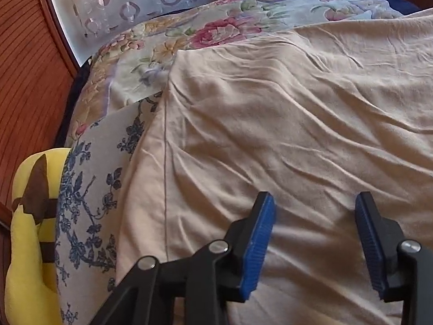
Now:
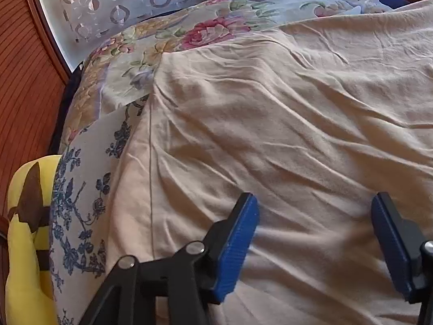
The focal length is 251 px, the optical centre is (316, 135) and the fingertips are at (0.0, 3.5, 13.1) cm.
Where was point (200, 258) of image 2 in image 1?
[223, 257]
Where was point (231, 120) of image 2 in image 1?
[248, 119]
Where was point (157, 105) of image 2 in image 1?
[173, 102]
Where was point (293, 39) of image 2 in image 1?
[309, 41]
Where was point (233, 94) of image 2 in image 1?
[250, 94]
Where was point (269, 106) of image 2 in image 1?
[286, 107]
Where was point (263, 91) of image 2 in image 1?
[280, 92]
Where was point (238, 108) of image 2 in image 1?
[256, 108]
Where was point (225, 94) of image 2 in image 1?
[243, 93]
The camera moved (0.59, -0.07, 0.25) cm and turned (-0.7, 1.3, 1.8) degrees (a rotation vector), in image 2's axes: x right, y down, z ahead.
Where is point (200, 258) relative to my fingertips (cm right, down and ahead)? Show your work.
In image 1: (223, 257)
Lens distortion: too large to triangulate
Estimated depth ≈ 6.8 cm
Right of the camera ≈ -3.8 cm
Down from the camera ≈ 4.0 cm
From the fingertips = (right, down, depth) - fingertips = (-3.8, 4.0, 6.8) - (0.0, 3.5, 13.1) = (-3.8, 0.5, -6.3) cm
Between the fingers? no
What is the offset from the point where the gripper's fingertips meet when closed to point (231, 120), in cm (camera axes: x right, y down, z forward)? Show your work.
In image 1: (248, 119)
Lens distortion: too large to triangulate
Estimated depth ≈ 14.1 cm
Right of the camera ≈ -5.0 cm
Down from the camera ≈ -0.9 cm
From the fingertips = (right, down, depth) - fingertips = (-5.0, -0.9, 14.1) - (0.0, 3.5, 13.1) = (-5.0, -4.4, 1.0) cm
Between the fingers? no
